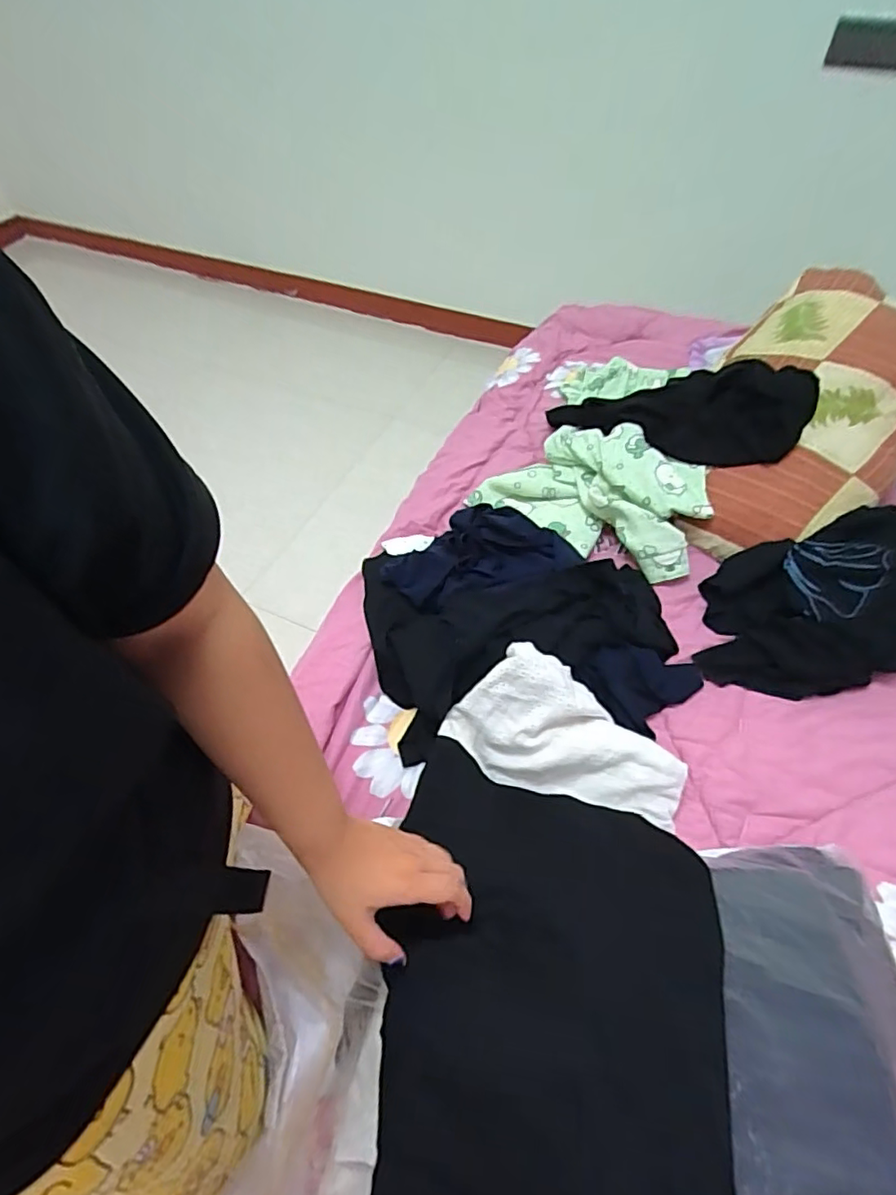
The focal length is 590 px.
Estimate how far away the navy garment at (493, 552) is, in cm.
82.9
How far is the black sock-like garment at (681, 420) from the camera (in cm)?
97.1
